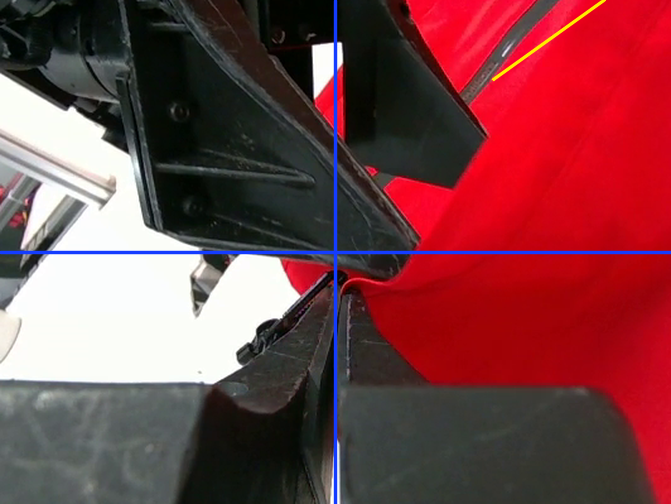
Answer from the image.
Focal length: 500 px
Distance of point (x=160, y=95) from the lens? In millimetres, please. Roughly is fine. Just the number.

142

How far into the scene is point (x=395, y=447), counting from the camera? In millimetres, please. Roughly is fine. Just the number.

32

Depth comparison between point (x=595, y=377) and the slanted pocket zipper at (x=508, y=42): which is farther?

slanted pocket zipper at (x=508, y=42)

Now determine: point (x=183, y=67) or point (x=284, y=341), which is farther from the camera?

point (x=183, y=67)

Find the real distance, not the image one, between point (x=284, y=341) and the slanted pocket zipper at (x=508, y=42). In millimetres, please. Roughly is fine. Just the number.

291

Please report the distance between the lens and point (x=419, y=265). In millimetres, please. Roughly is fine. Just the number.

134

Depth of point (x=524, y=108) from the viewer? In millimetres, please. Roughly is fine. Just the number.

134

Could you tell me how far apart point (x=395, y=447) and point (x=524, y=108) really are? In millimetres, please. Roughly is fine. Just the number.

125

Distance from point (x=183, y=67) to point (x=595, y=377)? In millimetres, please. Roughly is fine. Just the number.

172

